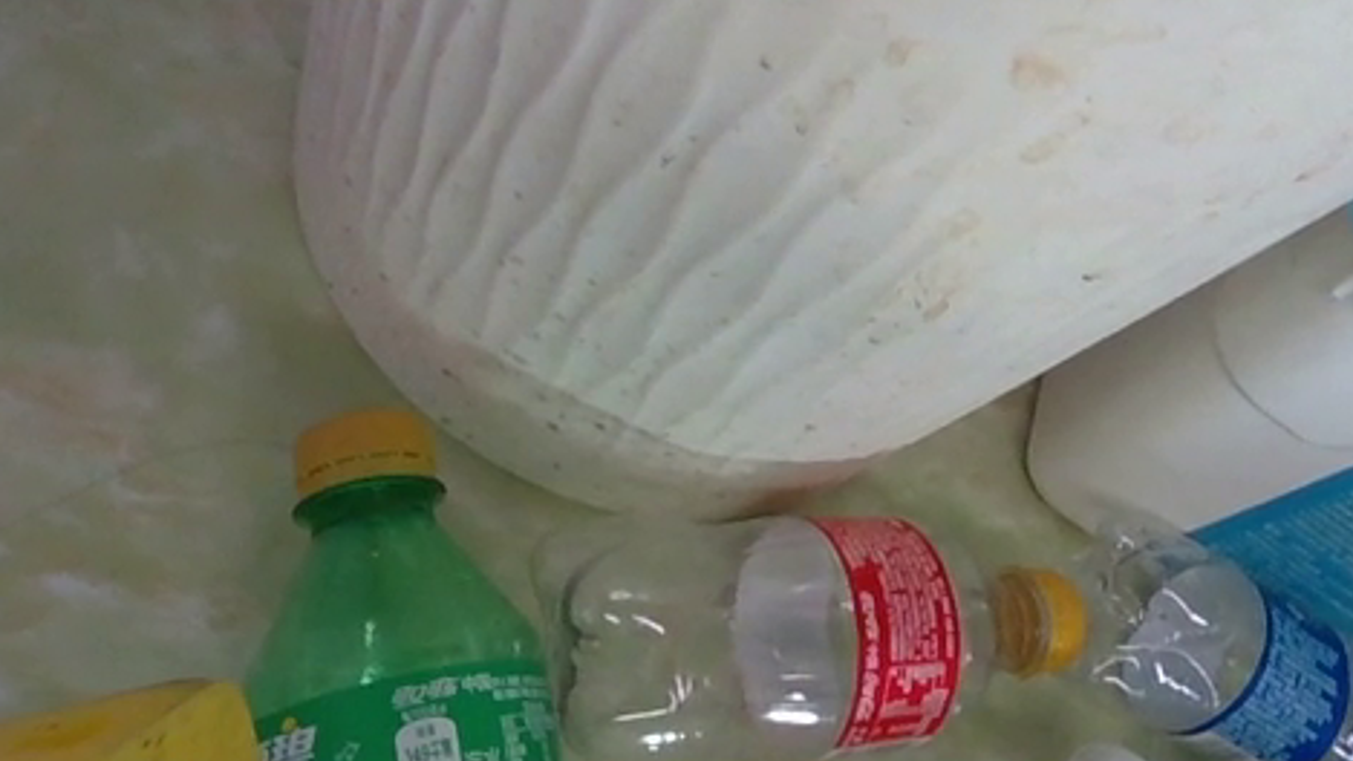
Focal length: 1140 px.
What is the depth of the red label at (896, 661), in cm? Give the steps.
True size ≈ 5.5 cm
Opposite edges: (882, 519), (905, 740)
Size in pixels = √((905 - 882)² + (740 - 519)²) = 222 px
Distance from the camera = focal length × true size / size in pixels = 1140 × 5.5 / 222 = 28.2 cm
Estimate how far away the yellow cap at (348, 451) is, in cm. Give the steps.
True size ≈ 2.9 cm
Opposite edges: (294, 462), (430, 436)
Size in pixels = √((430 - 294)² + (462 - 436)²) = 138 px
Distance from the camera = focal length × true size / size in pixels = 1140 × 2.9 / 138 = 24.0 cm
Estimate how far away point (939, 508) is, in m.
0.38
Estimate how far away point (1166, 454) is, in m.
0.35
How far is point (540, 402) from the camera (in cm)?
26.8
